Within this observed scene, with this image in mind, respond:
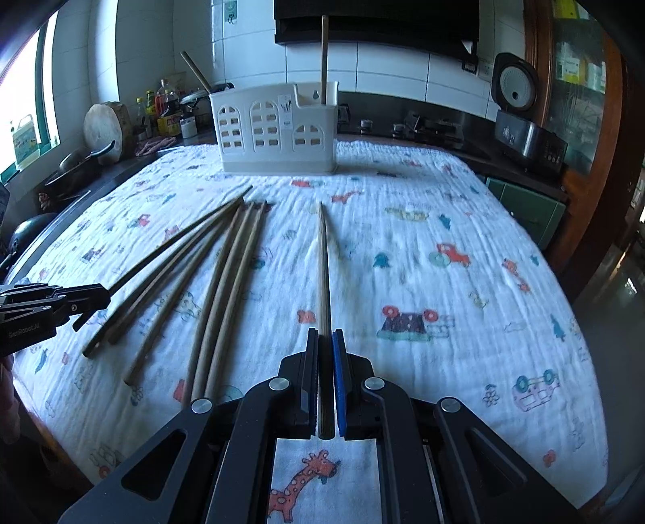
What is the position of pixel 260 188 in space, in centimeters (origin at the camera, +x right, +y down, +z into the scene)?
(-8.0, -11.5, 30.9)

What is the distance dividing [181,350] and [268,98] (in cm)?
31.9

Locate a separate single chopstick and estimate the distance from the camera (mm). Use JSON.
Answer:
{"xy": [323, 262], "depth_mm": 183}

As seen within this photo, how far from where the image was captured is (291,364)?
94 millimetres

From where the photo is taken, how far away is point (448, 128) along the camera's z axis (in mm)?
710

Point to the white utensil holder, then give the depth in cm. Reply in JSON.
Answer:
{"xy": [278, 133], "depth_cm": 30.8}

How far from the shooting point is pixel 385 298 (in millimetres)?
175

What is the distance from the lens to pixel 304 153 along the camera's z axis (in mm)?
326

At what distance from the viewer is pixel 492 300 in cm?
17.1

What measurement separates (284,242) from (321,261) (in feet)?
0.182

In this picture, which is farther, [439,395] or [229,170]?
[229,170]

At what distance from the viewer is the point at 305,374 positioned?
0.284 feet

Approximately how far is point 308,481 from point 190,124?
3.538ft

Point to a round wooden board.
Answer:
[105,129]

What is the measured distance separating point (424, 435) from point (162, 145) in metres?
1.028

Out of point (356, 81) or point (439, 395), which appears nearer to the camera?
point (439, 395)

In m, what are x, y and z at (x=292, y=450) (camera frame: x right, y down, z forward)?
(-0.015, 0.088, 0.102)

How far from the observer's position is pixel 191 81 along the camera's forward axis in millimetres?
886

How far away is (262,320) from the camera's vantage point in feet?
0.530

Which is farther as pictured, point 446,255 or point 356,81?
point 356,81

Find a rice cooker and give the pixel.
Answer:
(520, 113)
